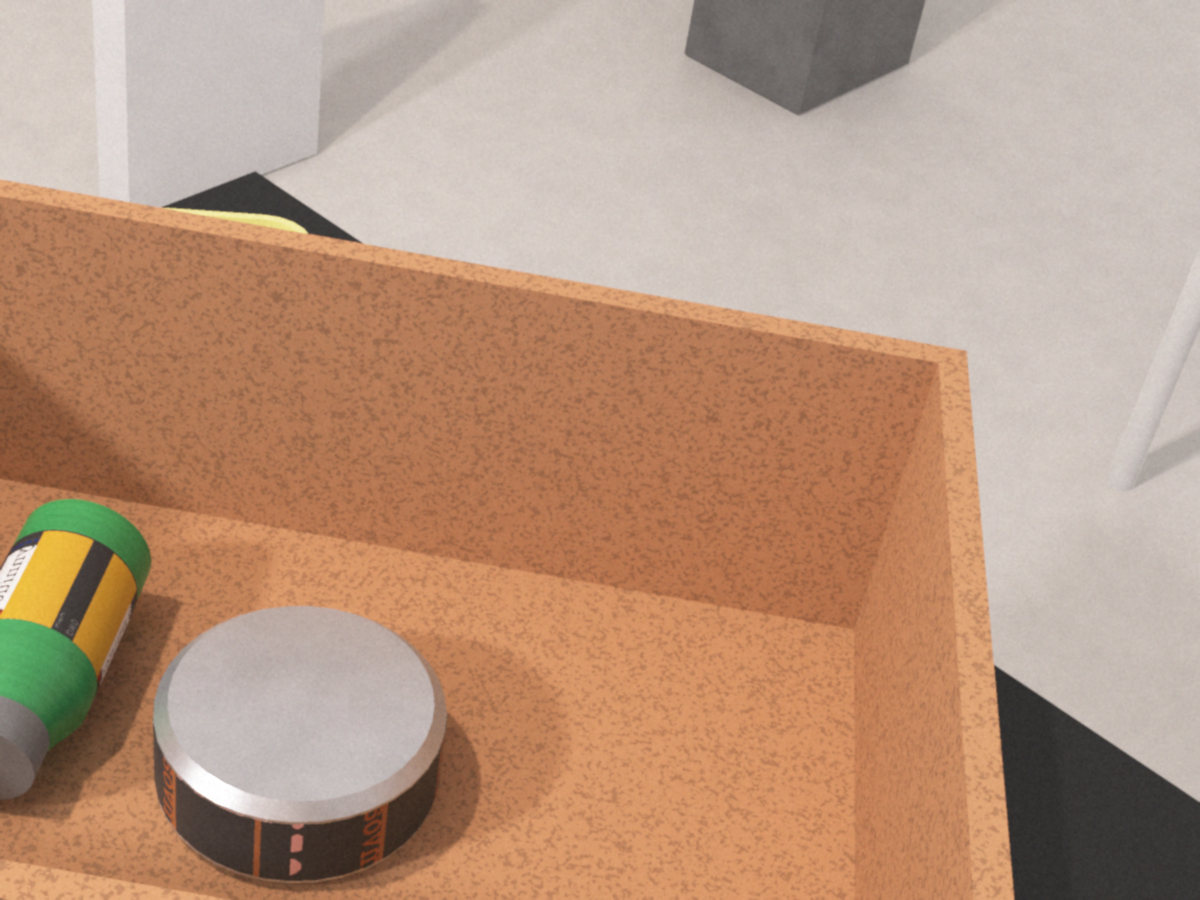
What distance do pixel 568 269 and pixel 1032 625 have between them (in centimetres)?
65.2

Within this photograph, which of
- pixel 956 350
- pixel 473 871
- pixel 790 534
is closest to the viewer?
pixel 473 871

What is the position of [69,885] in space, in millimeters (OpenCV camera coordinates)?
(-110, 90, 382)

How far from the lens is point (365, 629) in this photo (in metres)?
0.565

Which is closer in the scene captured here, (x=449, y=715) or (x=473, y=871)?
(x=473, y=871)

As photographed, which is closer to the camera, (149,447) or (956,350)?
(956,350)

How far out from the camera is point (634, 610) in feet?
2.096

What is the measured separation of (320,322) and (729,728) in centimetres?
18.6

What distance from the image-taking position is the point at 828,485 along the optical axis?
60.9 cm

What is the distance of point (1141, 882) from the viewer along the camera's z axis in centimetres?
58.0

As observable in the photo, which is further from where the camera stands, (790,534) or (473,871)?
(790,534)

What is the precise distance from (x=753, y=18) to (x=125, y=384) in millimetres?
1842

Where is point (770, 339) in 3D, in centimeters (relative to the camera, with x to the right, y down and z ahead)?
(5.3, -3.4, 57.5)

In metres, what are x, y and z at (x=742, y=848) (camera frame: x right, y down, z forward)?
(0.044, 0.122, 0.564)

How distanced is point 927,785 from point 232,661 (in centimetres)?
20.6

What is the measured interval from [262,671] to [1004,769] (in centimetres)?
24.5

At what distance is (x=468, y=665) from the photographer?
1.994ft

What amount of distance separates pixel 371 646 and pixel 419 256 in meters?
0.122

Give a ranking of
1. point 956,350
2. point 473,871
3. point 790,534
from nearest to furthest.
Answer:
point 473,871, point 956,350, point 790,534

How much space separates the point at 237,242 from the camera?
1.883ft

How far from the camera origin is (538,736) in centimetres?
58.8

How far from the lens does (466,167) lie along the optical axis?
7.055 feet

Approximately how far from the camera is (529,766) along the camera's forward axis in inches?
22.75
